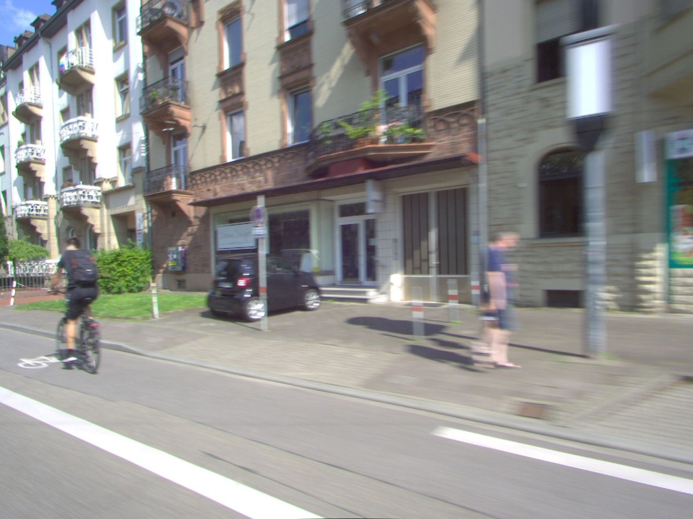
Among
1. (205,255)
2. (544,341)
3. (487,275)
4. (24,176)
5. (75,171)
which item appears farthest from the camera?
(24,176)

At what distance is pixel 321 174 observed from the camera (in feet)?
46.5

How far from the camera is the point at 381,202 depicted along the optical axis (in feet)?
41.1

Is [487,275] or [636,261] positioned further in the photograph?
[636,261]

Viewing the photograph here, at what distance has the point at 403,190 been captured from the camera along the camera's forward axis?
1256 centimetres

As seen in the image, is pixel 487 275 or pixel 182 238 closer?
pixel 487 275

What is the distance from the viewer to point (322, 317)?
1004 centimetres

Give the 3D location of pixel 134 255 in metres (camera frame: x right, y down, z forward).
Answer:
(-9.69, -0.18, 19.53)

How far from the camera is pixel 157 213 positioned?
2048 centimetres

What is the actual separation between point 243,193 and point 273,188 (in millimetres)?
1611

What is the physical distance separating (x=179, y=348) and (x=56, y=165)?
26760mm

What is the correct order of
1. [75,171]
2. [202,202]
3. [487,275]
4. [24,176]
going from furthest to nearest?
1. [24,176]
2. [75,171]
3. [202,202]
4. [487,275]

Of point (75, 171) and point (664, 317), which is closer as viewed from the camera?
point (664, 317)

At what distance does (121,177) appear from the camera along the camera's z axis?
22886 mm

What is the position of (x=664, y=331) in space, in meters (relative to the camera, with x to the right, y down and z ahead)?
(5.32, 1.16, 7.08)

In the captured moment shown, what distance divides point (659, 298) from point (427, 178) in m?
5.96

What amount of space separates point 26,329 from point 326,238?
8.63 meters

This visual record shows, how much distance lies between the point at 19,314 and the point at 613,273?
633 inches

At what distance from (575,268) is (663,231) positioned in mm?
1745

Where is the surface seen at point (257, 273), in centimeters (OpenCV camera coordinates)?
(-210, 32, 1001)

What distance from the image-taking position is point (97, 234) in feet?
82.9

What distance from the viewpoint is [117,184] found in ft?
75.4

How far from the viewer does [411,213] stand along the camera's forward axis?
12.5 meters
